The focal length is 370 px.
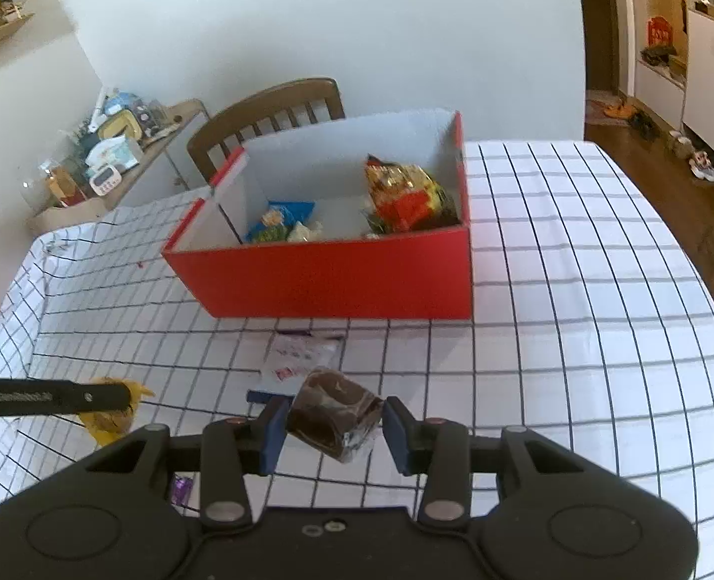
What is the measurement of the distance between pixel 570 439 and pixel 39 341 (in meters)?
0.783

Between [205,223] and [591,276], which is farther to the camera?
[205,223]

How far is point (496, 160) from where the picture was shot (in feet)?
1.561

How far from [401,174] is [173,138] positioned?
0.909 meters

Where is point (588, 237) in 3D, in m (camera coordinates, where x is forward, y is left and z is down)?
(0.348, -0.253, -0.062)

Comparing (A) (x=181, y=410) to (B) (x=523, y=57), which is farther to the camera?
(B) (x=523, y=57)

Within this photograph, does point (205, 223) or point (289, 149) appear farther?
point (289, 149)

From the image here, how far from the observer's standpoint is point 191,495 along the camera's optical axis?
26.1cm

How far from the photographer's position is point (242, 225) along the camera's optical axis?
0.453 metres

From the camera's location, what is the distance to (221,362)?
1.167 ft

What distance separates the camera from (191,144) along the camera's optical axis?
0.879m

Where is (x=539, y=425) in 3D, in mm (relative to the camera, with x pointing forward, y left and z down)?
(241, -138, 98)

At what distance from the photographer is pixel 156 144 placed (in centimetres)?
92.8

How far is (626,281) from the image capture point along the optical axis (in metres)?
0.299

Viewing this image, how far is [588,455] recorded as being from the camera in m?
0.213

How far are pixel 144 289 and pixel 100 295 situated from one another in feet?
0.388

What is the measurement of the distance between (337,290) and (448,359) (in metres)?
0.110

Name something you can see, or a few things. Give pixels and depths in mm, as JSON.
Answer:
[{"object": "red box", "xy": [344, 278], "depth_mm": 298}, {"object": "wooden chair", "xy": [269, 117], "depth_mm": 982}, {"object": "blue bag", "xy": [284, 217], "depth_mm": 438}, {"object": "brown snack", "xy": [331, 419], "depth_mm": 130}]
